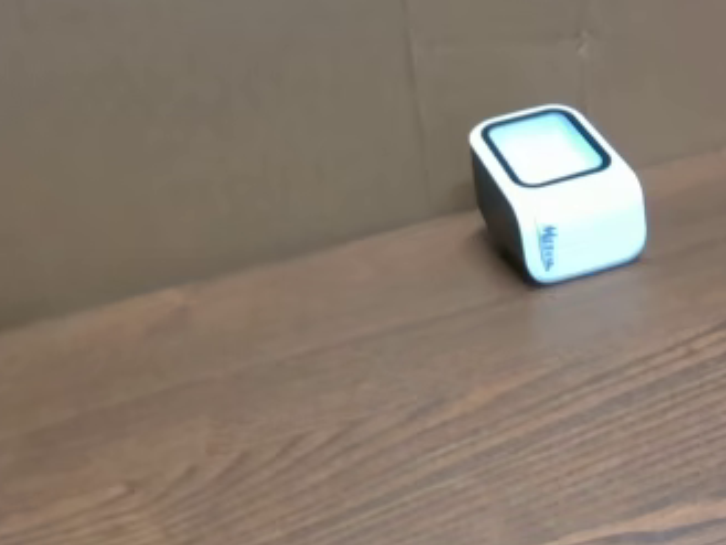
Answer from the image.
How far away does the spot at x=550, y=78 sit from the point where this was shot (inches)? ~24.6 inches.
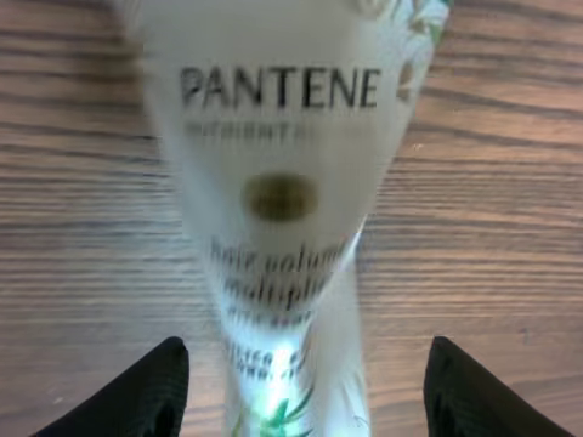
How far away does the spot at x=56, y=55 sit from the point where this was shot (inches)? ~3.5 inches.
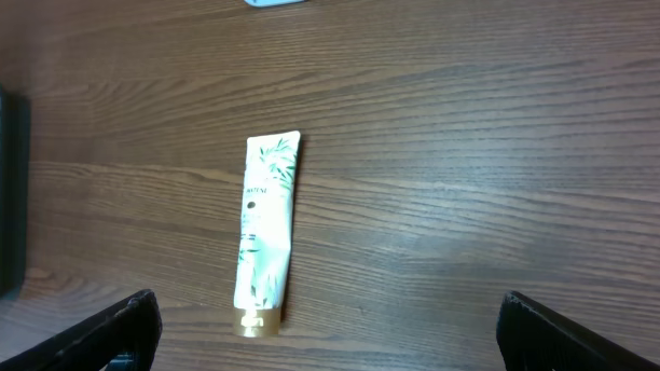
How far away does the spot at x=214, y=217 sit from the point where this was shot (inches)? ~16.7 inches.
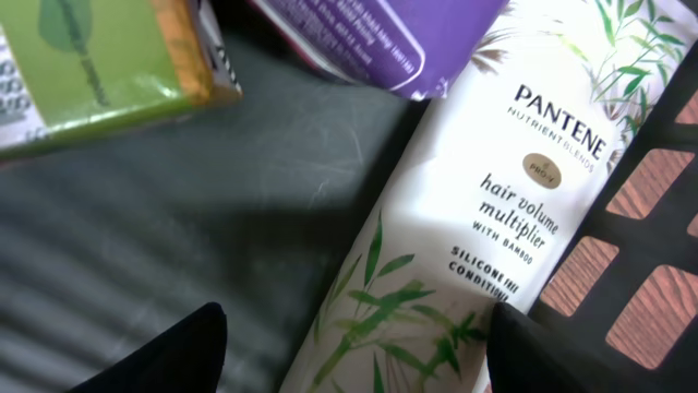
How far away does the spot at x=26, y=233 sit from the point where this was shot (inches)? ~4.0 inches.
